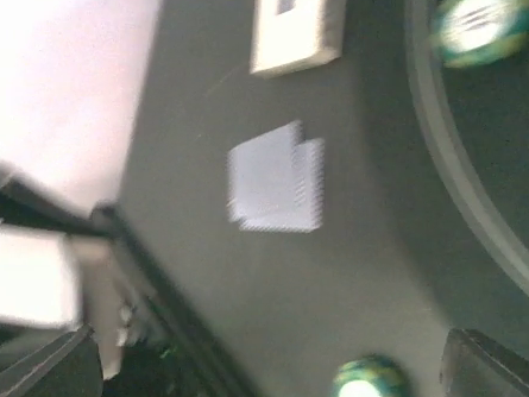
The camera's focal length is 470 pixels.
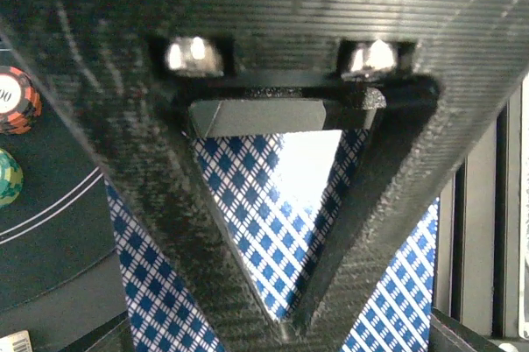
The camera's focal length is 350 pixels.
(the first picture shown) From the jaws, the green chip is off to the right as seen in the photo.
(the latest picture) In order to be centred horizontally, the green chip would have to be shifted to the right.
